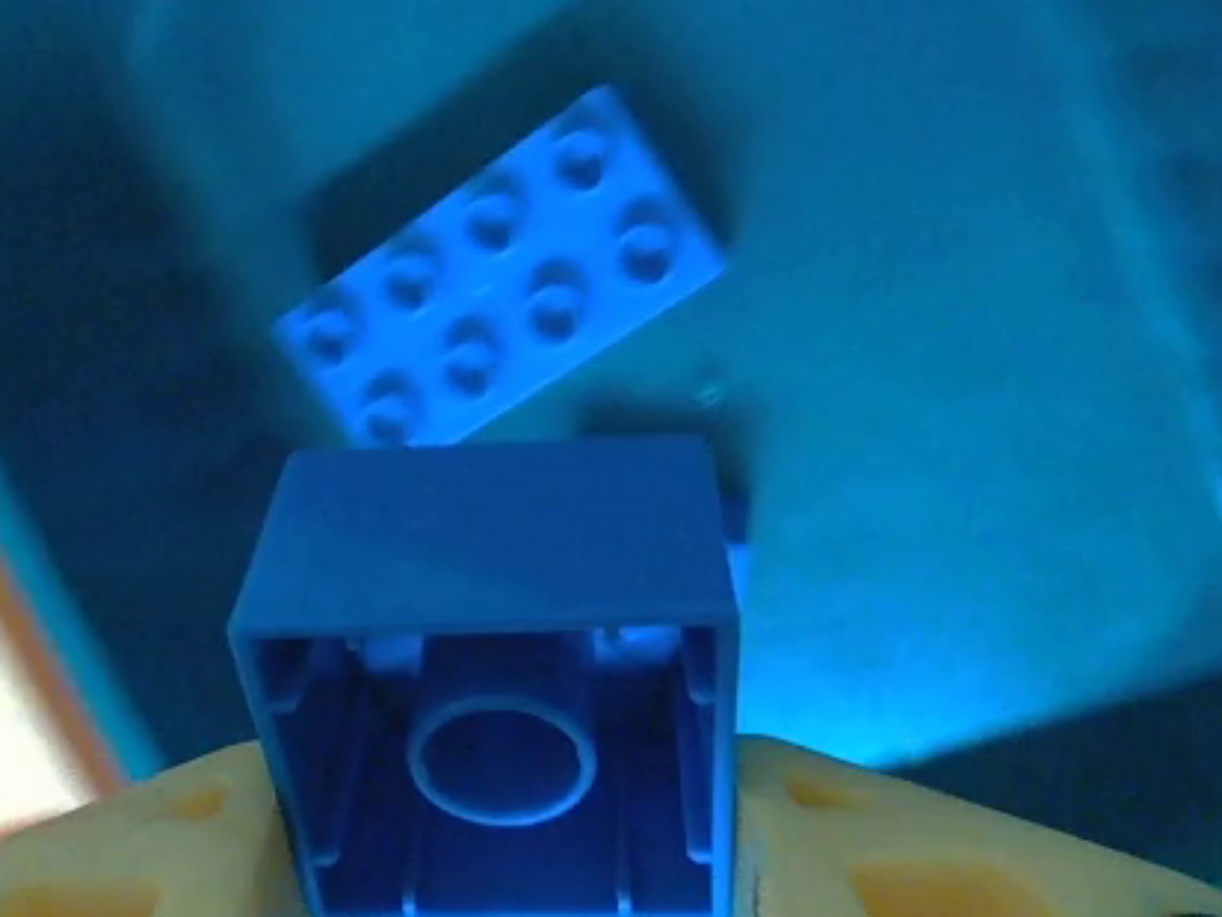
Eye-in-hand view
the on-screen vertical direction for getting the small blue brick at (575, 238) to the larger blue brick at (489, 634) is down
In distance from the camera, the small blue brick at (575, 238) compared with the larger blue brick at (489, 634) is farther.
